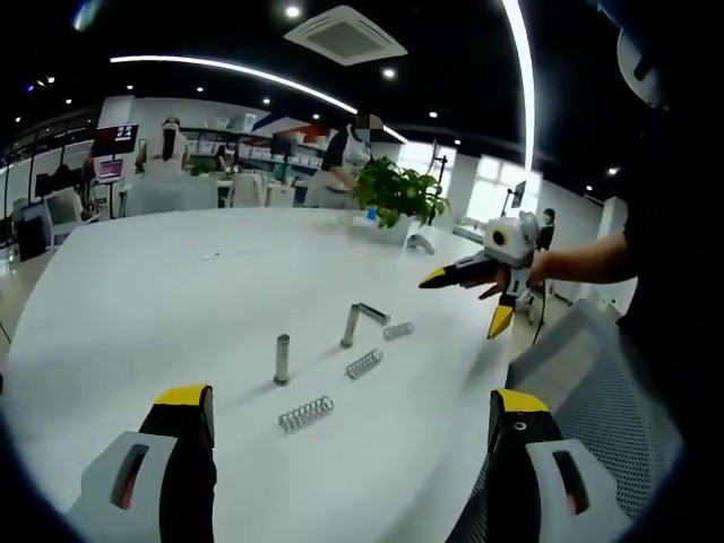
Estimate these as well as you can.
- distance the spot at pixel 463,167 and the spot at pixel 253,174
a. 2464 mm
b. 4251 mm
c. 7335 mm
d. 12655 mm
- b
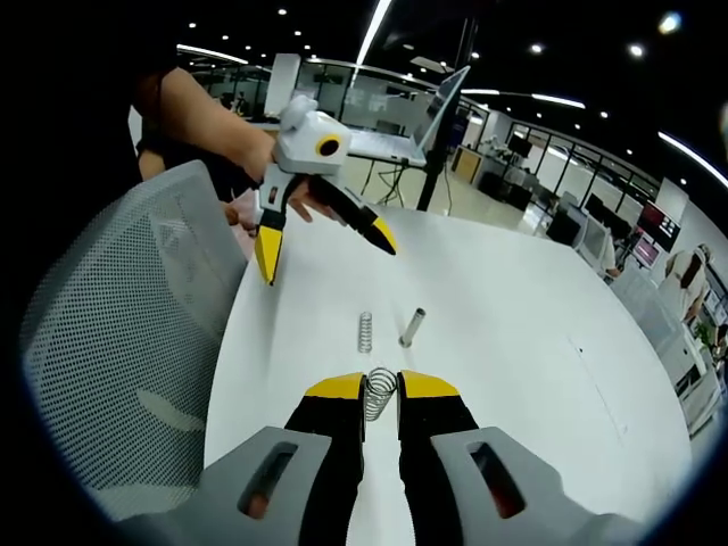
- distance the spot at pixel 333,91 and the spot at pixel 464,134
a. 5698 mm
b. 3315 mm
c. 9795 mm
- b
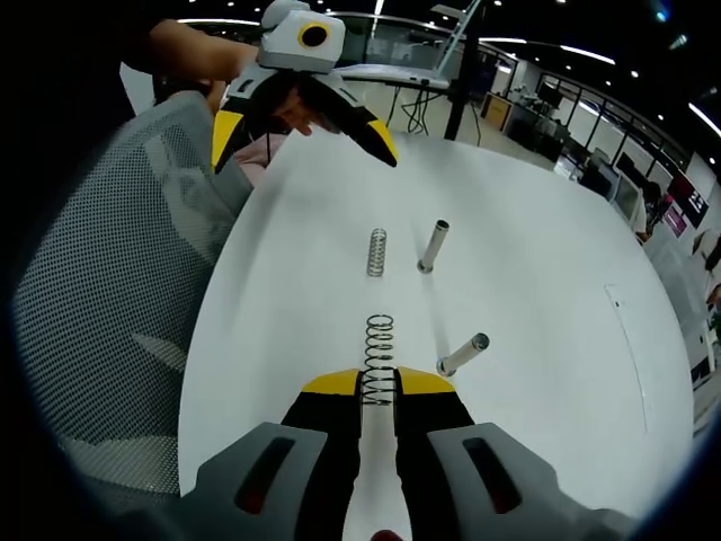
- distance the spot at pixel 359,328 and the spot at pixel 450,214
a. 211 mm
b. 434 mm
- a
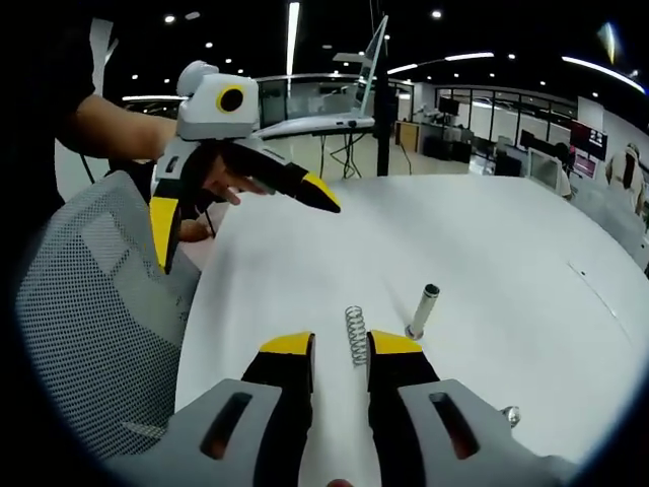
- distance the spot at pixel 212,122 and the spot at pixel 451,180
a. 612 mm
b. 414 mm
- a
